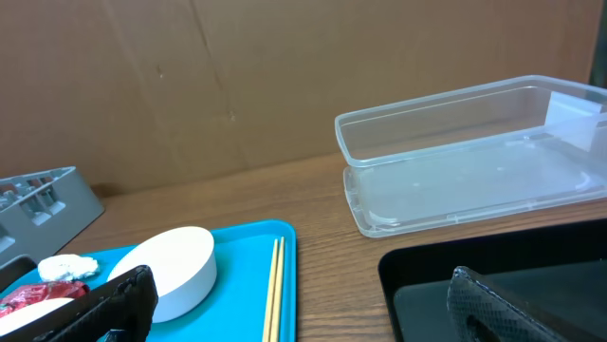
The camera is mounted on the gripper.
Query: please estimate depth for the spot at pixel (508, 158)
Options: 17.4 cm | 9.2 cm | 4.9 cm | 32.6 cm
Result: 32.6 cm
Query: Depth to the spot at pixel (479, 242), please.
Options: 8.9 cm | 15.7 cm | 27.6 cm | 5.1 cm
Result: 27.6 cm
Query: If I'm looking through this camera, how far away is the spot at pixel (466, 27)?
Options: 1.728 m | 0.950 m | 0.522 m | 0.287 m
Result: 0.522 m
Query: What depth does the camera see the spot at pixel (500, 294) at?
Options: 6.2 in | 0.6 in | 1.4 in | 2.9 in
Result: 2.9 in
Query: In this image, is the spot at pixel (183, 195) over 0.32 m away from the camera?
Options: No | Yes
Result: Yes
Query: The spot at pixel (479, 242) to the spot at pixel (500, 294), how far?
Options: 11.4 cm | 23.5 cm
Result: 23.5 cm
